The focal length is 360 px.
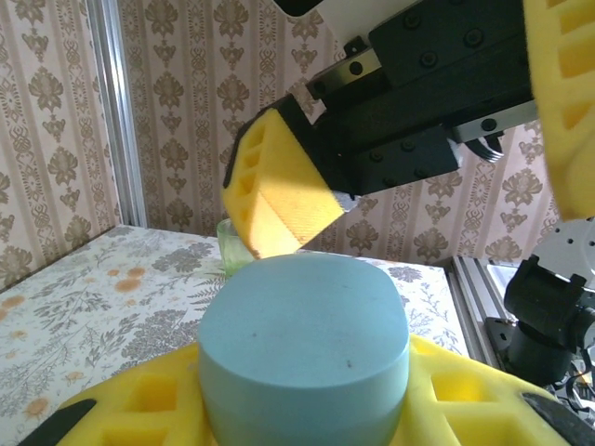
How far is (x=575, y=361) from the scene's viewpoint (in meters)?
0.44

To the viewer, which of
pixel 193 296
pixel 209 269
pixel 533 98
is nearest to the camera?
pixel 533 98

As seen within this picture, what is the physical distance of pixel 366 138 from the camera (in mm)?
168

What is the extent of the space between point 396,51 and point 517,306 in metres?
0.38

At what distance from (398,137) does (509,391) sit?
0.387ft

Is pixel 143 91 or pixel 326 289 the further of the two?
pixel 143 91

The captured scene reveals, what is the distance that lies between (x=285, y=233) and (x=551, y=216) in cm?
71.8

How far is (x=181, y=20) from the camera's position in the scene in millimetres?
685

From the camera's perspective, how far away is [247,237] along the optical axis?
0.12 m

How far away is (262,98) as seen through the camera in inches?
27.81

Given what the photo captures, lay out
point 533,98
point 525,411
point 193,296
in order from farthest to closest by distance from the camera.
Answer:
point 193,296, point 533,98, point 525,411

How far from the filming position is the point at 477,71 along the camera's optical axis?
0.13m

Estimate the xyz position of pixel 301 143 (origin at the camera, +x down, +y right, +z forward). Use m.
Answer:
(-0.034, 0.000, 0.156)

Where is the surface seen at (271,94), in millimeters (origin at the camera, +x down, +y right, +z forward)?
(-251, -58, 701)

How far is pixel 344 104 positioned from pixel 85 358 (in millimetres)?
461

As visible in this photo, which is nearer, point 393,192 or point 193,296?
point 193,296

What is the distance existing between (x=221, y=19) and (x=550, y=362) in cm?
74.1

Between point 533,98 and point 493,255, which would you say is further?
point 493,255

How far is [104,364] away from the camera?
0.44 metres

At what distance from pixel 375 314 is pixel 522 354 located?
46.4cm

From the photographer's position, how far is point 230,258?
613mm

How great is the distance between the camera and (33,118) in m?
0.60

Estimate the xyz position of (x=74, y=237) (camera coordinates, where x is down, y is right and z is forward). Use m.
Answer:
(0.028, -0.451, 0.718)
